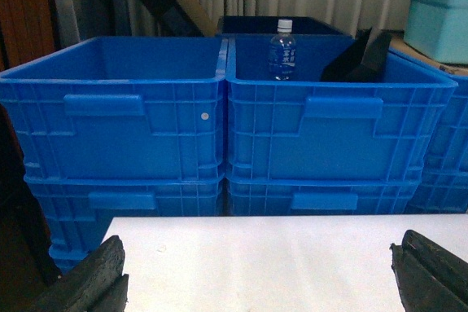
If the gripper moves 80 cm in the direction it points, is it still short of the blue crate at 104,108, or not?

No.

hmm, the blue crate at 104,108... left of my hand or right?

Going by the photo, left.

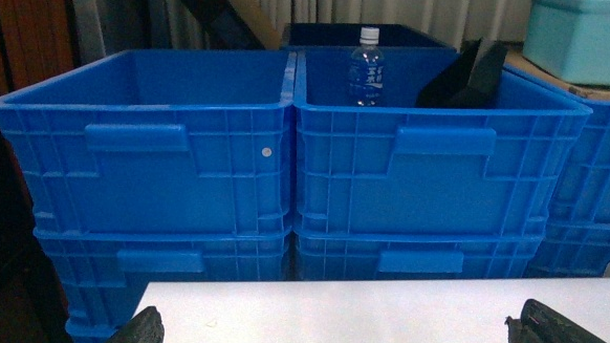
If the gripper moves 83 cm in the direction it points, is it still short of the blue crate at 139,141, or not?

No.

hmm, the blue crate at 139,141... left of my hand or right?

Going by the photo, left.

